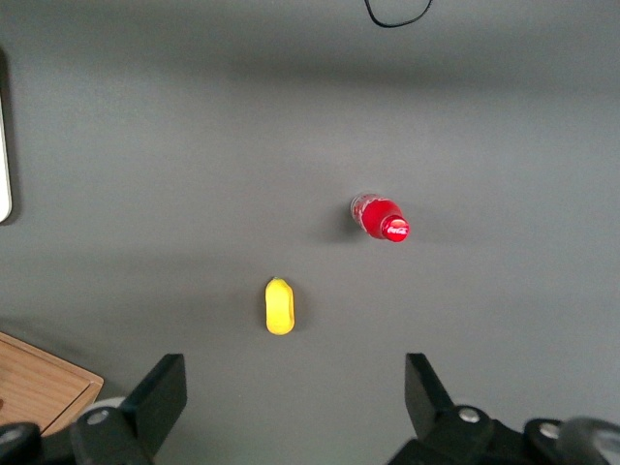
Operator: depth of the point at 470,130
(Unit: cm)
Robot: 58.6
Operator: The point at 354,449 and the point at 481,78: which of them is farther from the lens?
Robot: point at 354,449
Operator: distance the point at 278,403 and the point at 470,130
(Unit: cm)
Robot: 54.1
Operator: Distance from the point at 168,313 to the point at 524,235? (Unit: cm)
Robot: 58.3
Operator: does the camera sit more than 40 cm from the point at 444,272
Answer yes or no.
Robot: yes
